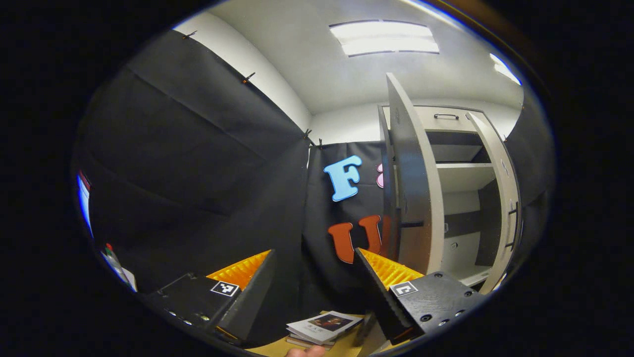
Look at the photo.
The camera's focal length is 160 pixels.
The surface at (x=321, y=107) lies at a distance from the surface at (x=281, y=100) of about 25.9 inches.
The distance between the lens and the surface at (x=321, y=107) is 70.2 inches.
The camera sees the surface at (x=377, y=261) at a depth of 4.4 inches.
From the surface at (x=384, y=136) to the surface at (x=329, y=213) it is 22.3 inches.
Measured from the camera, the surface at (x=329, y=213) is 33.6 inches away.
